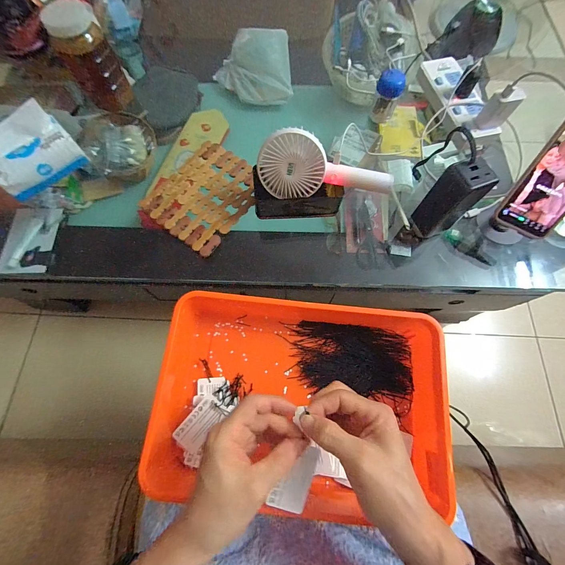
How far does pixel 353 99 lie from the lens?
31.76 inches

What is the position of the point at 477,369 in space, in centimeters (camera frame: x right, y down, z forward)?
(80.2, 35.9, 116.9)

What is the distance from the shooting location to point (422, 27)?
5.315 ft

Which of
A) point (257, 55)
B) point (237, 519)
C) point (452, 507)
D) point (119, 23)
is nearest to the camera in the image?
point (237, 519)

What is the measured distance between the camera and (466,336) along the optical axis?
1.214 m

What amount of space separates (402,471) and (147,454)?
0.785 feet

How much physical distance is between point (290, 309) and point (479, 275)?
48.9cm

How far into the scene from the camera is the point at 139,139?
0.707 metres

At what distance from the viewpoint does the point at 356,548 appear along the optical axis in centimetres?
32.1

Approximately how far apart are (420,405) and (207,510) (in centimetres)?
25.6

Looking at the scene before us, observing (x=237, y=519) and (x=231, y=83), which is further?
(x=231, y=83)

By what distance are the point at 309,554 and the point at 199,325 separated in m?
0.289

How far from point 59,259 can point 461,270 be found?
3.063 ft

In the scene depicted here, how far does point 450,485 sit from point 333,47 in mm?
1034

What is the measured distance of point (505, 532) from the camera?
412 mm

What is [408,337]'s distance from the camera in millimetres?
379

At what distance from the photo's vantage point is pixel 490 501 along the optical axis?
43.5 cm

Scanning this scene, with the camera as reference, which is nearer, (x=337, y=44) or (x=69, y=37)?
(x=69, y=37)

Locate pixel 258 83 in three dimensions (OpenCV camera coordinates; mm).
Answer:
(-68, -568, 810)

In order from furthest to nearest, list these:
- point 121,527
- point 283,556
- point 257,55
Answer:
point 257,55, point 121,527, point 283,556

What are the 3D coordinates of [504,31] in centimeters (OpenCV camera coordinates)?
(125.0, -141.5, 160.3)

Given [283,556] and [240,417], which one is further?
[283,556]

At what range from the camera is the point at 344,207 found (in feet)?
2.325
